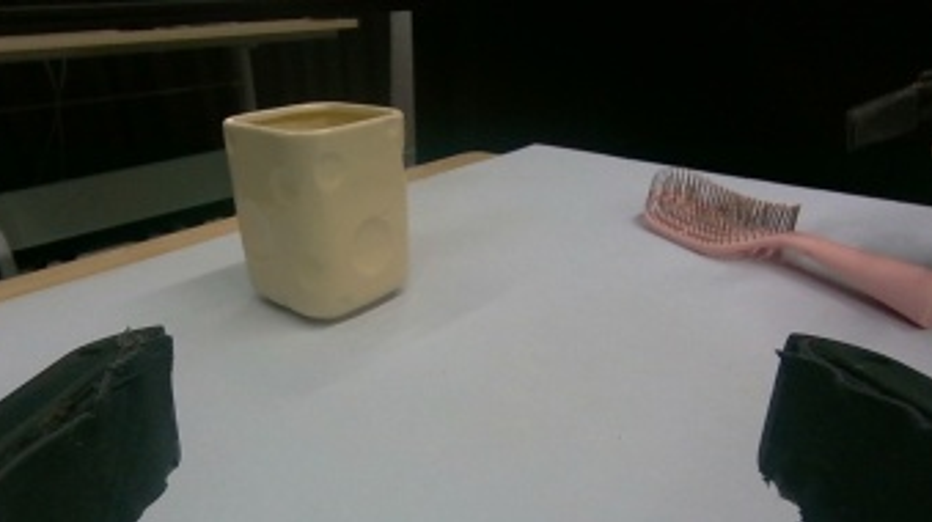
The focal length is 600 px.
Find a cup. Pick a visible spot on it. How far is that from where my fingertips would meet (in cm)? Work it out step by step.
Where the fingertips would meet: at (463, 369), depth ≈ 11.4 cm
Cup: at (312, 152), depth ≈ 29.8 cm
Forward = object depth - fingertip depth = 29.8 - 11.4 = 18.4 cm
Right of the fingertips ≈ -6.0 cm
Down from the fingertips ≈ -9.6 cm
Straight-line distance = √(forward² + right² + down²) = √(18.4² + (-6.0)² + (-9.6)²) = 21.6 cm
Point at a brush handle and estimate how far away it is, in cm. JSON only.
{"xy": [919, 292], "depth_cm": 32.5}
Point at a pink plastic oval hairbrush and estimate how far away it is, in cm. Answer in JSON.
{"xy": [729, 226], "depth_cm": 44.1}
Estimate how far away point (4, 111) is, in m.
1.50
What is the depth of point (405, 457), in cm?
24.9
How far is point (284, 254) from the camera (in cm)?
33.6
